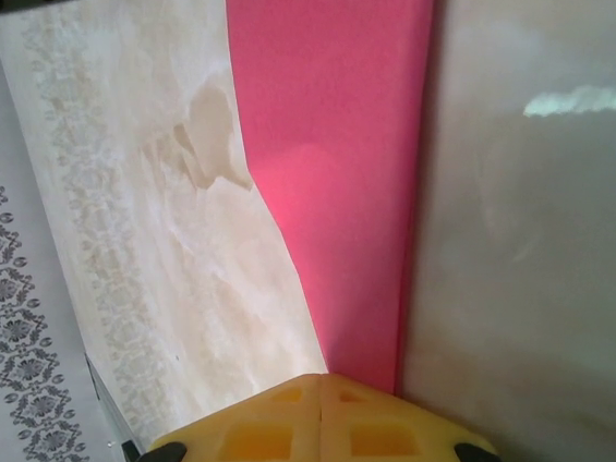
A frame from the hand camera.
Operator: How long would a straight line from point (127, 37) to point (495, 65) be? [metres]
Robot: 0.138 m.
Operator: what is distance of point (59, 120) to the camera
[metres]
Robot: 0.294 m.
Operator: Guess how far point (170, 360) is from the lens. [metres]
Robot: 0.220 m.
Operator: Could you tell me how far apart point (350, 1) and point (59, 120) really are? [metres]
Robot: 0.292 m.
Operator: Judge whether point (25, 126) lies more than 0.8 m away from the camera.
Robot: No.
